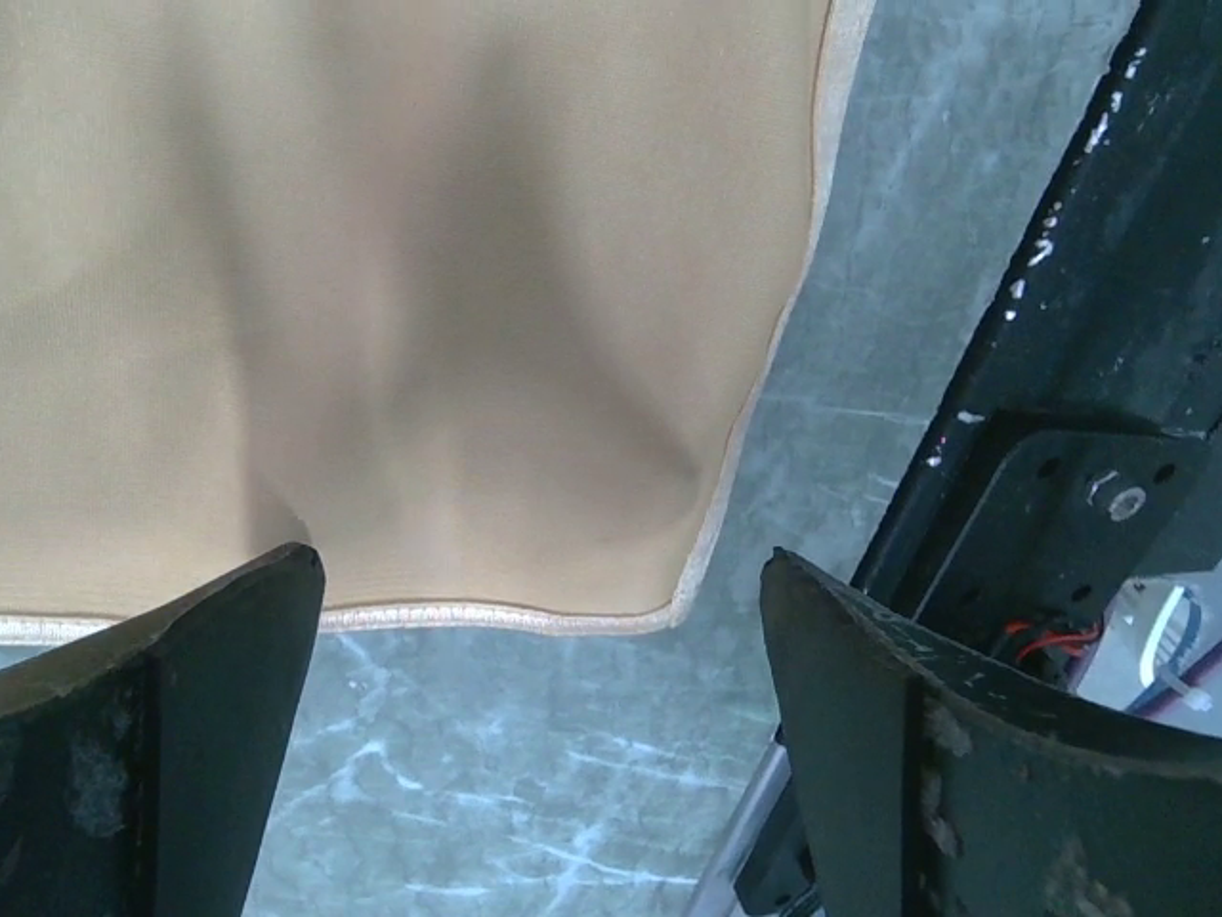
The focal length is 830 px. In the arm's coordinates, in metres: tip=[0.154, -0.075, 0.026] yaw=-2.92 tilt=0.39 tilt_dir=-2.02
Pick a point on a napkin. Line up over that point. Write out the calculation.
Napkin: at (337, 287)
Where the gripper would land: (512, 486)
Error right in the picture ≈ -0.029 m
Error up in the picture ≈ 0.045 m
Picture right, in the arm's axes = (cos(yaw), sin(yaw)) = (cos(-2.92), sin(-2.92)) = (-0.976, -0.220)
Picture up, in the arm's axes = (-sin(yaw), cos(yaw)) = (0.220, -0.976)
Move = error right * picture right + error up * picture up = -0.029 * (-0.976, -0.220) + 0.045 * (0.220, -0.976) = (0.038, -0.038) m
New position = tip + move = (0.154, -0.075) + (0.038, -0.038) = (0.192, -0.113) m
Distance to move = sqrt(0.038^2 + (-0.038)^2) = 0.054 m
Already lined up (within 0.02 m)? 0.054 >= 0.02, so no
